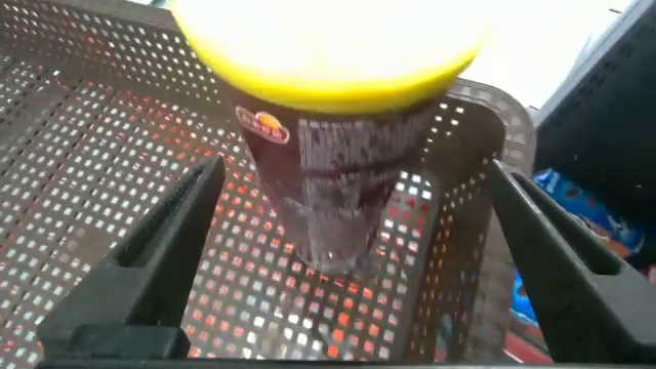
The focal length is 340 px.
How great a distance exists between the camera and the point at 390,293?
0.236 m

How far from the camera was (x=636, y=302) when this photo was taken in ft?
0.237

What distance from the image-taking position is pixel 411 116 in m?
0.064

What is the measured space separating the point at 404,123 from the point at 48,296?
0.298m

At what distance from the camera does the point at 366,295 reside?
0.235m

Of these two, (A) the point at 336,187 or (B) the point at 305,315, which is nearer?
(A) the point at 336,187

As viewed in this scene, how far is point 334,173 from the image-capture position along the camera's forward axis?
0.079m

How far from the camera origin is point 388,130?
0.215 ft

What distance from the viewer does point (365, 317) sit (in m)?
0.230

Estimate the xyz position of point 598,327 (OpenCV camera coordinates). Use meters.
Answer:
(0.060, 0.031, 0.073)

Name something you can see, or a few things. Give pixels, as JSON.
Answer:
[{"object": "yellow lid", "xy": [333, 56]}]

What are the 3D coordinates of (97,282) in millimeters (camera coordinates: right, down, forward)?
(-50, 20, 73)

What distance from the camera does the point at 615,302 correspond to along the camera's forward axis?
2.83 inches

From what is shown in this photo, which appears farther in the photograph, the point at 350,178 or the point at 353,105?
the point at 350,178

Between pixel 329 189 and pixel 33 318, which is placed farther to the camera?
pixel 33 318

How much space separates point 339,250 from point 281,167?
0.250 feet

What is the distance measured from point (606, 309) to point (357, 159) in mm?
63

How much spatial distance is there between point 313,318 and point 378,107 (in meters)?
0.203
